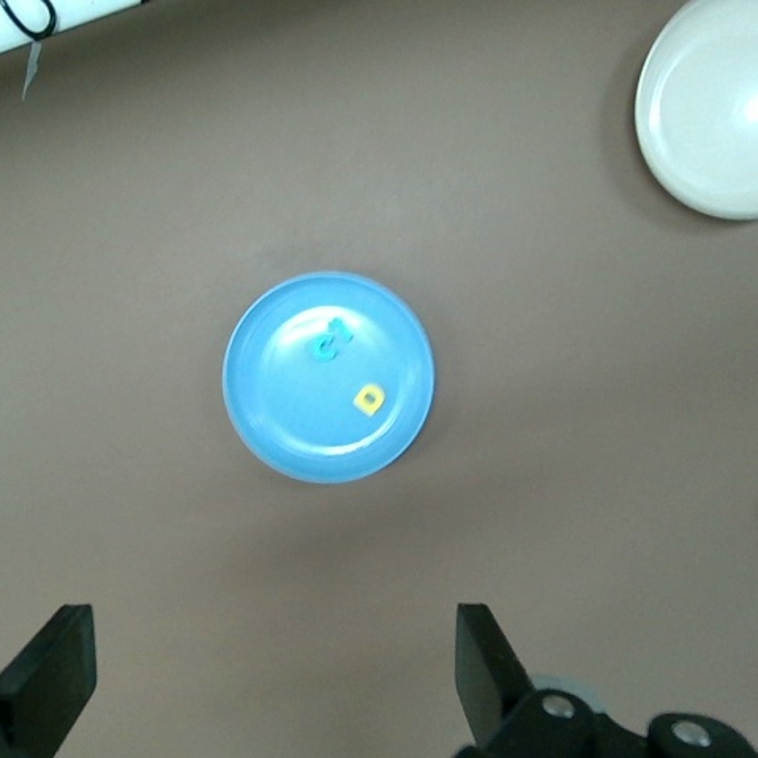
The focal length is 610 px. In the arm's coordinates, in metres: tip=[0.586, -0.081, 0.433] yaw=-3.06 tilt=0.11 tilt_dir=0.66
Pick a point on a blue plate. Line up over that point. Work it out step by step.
Blue plate: at (330, 359)
Spot straight below the gripper: (348, 383)
Offset right in the picture ≈ -0.016 m
Offset up in the picture ≈ 0.023 m
Picture right, in the arm's axes = (cos(yaw), sin(yaw)) = (cos(-3.06), sin(-3.06)) = (-0.997, -0.082)
Picture up, in the arm's axes = (-sin(yaw), cos(yaw)) = (0.082, -0.997)
Move = offset right × picture right + offset up × picture up = -0.016 × (-0.997, -0.082) + 0.023 × (0.082, -0.997) = (0.018, -0.022) m
Goal = tip + move = (0.586, -0.081) + (0.018, -0.022) = (0.604, -0.103) m
Distance to move = √(0.018² + (-0.022)²) = 0.028 m
Lined up to begin with (within 0.02 m)? 0.028 ≥ 0.02, so no
